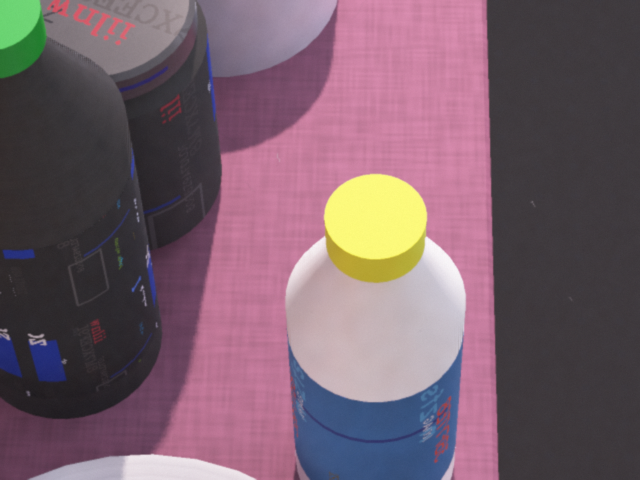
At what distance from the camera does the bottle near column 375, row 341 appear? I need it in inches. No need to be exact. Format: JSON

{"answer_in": 24}

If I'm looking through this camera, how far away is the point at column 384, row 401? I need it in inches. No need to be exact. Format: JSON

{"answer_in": 25}

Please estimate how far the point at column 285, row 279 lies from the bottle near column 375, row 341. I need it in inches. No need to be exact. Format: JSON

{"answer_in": 6}

